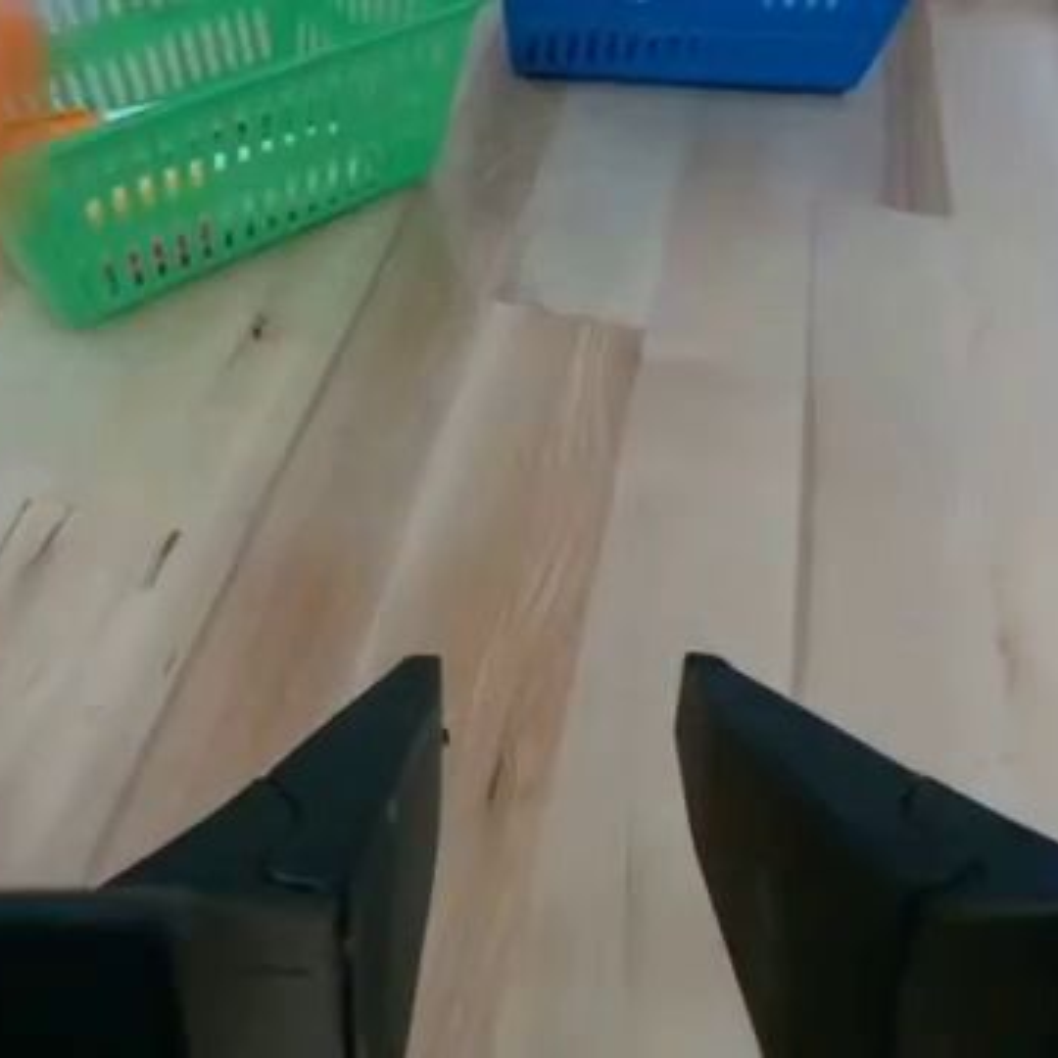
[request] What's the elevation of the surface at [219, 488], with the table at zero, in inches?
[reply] roughly 0.0 inches
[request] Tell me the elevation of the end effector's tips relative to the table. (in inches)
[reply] roughly 2.9 inches
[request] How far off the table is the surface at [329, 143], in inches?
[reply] roughly 1.2 inches
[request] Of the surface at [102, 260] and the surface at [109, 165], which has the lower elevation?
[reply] the surface at [102, 260]
